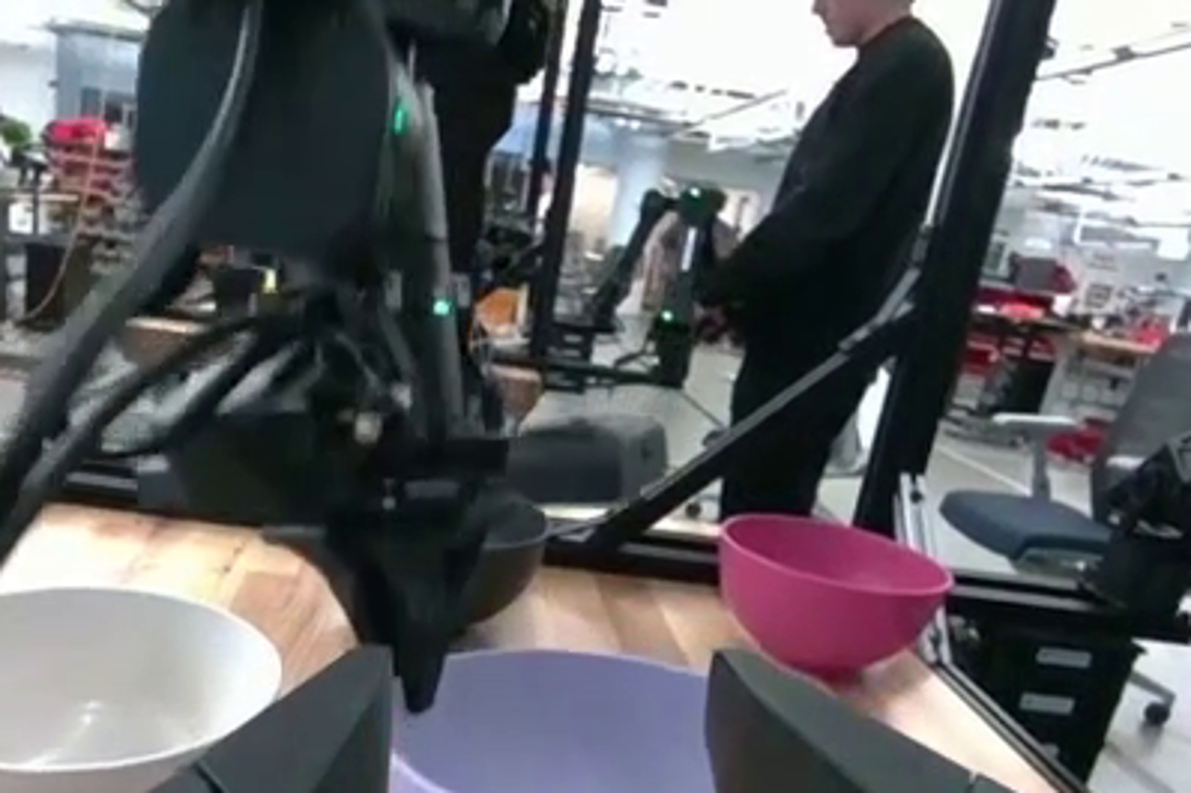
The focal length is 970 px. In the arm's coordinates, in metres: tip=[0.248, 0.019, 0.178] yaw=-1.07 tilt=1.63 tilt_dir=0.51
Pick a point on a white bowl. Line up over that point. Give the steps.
White bowl: at (70, 716)
Where the gripper would land: below the image
Offset right in the image ≈ -0.179 m
Offset up in the image ≈ 0.303 m
Image right, in the arm's axes = (cos(yaw), sin(yaw)) = (cos(-1.07), sin(-1.07)) = (0.480, -0.877)
Image up, in the arm's axes = (-sin(yaw), cos(yaw)) = (0.877, 0.480)
Move = offset right × image right + offset up × image up = -0.179 × (0.480, -0.877) + 0.303 × (0.877, 0.480) = (0.180, 0.302) m
Goal = tip + move = (0.248, 0.019) + (0.180, 0.302) = (0.428, 0.321) m
Distance to move = √(0.180² + 0.302²) = 0.352 m
Lined up to begin with (within 0.02 m)? 0.352 ≥ 0.02, so no
